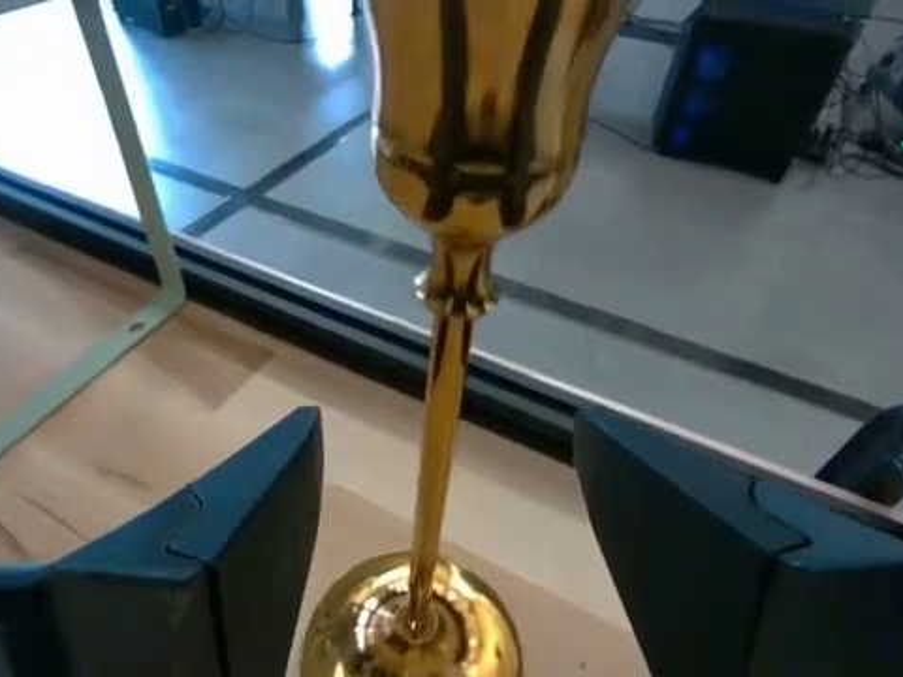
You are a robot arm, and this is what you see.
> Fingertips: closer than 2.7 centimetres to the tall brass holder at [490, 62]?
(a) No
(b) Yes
a
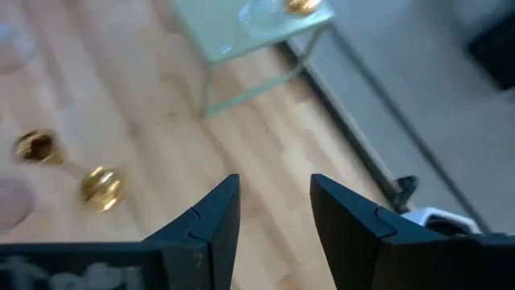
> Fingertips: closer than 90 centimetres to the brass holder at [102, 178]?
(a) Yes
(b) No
a
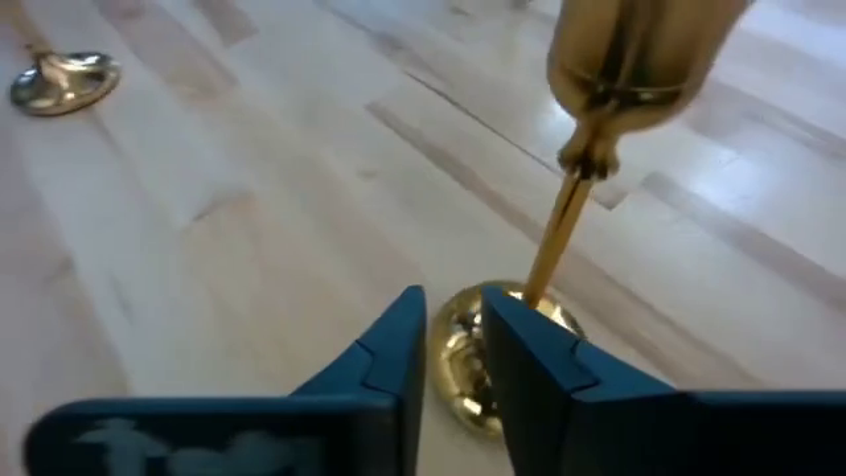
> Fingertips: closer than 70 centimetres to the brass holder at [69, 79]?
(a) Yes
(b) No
a
